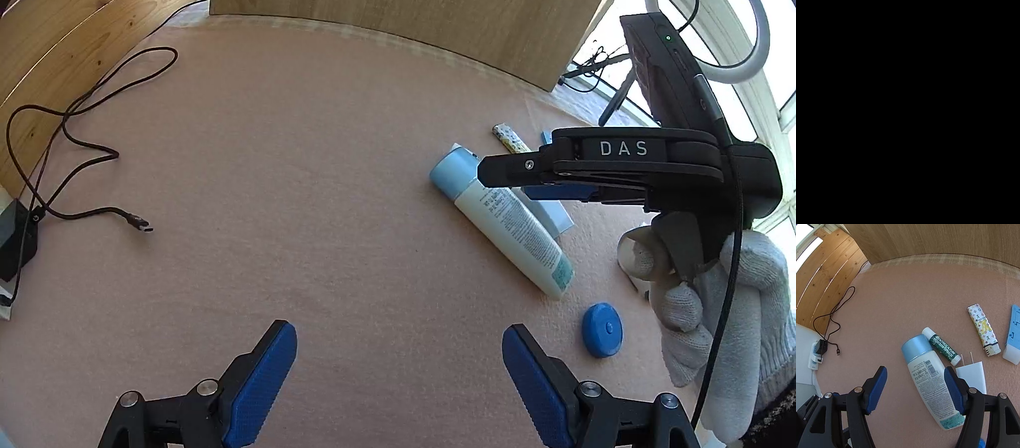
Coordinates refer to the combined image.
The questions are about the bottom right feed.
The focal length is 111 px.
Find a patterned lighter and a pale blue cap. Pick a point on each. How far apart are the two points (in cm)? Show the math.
Patterned lighter: pixel (983, 331), depth ≈ 13.3 cm
Pale blue cap: pixel (917, 348), depth ≈ 14.7 cm
Gap across the image ≈ 9.6 cm
Depth gap = 14.7 - 13.3 = 1.4 cm
Straight-line distance = √(gap across the image² + depth gap²) = √(9.6² + 1.4²) = 9.7 cm
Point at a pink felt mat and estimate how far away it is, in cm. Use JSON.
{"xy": [896, 308], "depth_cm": 22.3}
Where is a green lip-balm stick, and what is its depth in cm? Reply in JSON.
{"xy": [944, 347], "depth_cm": 14.6}
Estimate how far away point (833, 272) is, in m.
0.309
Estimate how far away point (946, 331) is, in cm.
16.7
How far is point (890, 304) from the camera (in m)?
0.235
